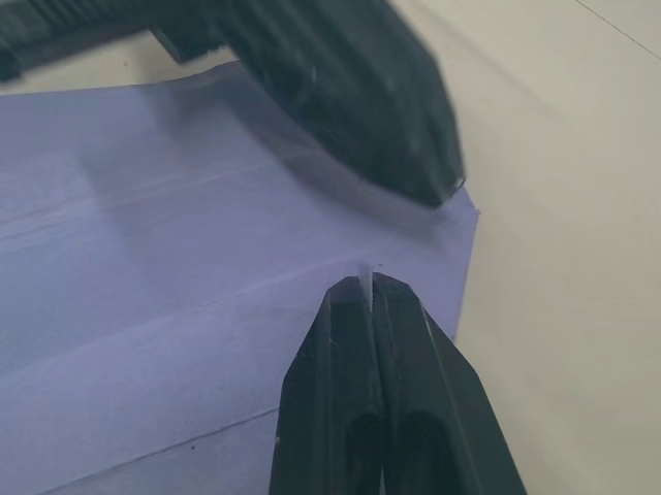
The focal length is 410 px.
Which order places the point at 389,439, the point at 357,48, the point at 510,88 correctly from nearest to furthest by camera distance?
the point at 389,439
the point at 357,48
the point at 510,88

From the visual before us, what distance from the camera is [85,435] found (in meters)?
0.08

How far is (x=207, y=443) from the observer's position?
8.0cm

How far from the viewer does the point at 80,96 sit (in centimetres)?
12.5

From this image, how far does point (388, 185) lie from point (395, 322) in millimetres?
33

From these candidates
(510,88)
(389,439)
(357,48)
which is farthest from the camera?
(510,88)

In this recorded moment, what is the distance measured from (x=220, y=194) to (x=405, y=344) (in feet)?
0.23

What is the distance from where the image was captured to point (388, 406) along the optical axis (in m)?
0.06

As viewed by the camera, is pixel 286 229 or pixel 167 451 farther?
pixel 286 229

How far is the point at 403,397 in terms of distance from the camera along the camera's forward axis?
0.06 m

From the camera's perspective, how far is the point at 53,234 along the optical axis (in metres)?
0.10

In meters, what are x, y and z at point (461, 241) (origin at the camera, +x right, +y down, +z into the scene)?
(0.037, -0.001, 0.114)

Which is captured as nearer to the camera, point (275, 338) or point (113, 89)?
point (275, 338)

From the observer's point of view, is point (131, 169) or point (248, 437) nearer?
point (248, 437)

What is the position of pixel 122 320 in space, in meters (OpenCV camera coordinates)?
(-0.048, 0.018, 0.093)

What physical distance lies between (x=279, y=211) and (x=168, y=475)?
0.07 m

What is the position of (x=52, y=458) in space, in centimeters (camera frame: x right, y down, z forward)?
(-5.4, 4.2, 7.7)

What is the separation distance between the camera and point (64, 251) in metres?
0.10

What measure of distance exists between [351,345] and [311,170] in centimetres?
6.5

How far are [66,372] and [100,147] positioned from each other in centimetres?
6.5

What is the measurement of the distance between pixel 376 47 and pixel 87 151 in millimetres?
88

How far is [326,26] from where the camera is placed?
0.08 m

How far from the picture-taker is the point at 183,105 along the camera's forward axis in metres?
0.13
